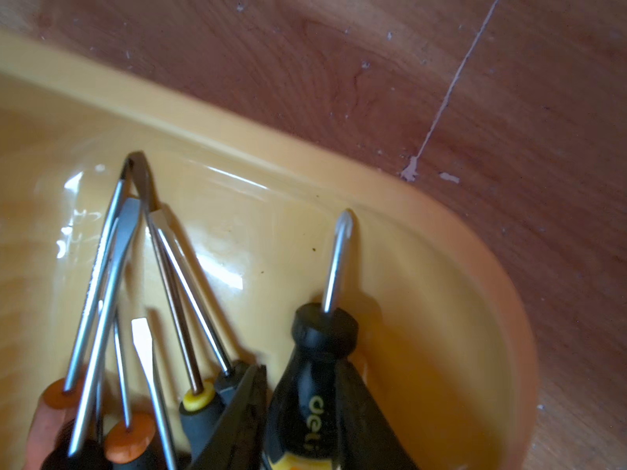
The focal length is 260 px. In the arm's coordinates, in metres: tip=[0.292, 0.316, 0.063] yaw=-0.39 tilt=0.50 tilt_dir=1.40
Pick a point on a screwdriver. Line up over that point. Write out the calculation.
Screwdriver: at (302, 426)
Going straight down, the gripper lands at: (303, 380)
Offset right in the image ≈ 0.001 m
Offset up in the image ≈ -0.013 m
Image right, in the arm's axes = (cos(yaw), sin(yaw)) = (cos(-0.39), sin(-0.39)) = (0.925, -0.380)
Image up, in the arm's axes = (-sin(yaw), cos(yaw)) = (0.380, 0.925)
Move = offset right × image right + offset up × image up = 0.001 × (0.925, -0.380) + (-0.013) × (0.380, 0.925) = (-0.004, -0.012) m
Target = tip + move = (0.292, 0.316) + (-0.004, -0.012) = (0.288, 0.304) m
Distance to move = √((-0.004)² + (-0.012)²) = 0.013 m
Lined up before the move (within 0.02 m)? 0.013 < 0.02, so yes
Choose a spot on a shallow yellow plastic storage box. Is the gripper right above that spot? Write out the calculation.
Shallow yellow plastic storage box: at (236, 214)
Going straight down, the gripper lands at: (303, 380)
Offset right in the image ≈ -0.030 m
Offset up in the image ≈ 0.058 m
Image right, in the arm's axes = (cos(yaw), sin(yaw)) = (cos(-0.39), sin(-0.39)) = (0.925, -0.380)
Image up, in the arm's axes = (-sin(yaw), cos(yaw)) = (0.380, 0.925)
Move = offset right × image right + offset up × image up = -0.030 × (0.925, -0.380) + 0.058 × (0.380, 0.925) = (-0.006, 0.065) m
Target = tip + move = (0.292, 0.316) + (-0.006, 0.065) = (0.286, 0.381) m
Distance to move = √((-0.006)² + 0.065²) = 0.065 m
Lined up (within 0.02 m)? 0.065 ≥ 0.02, so no
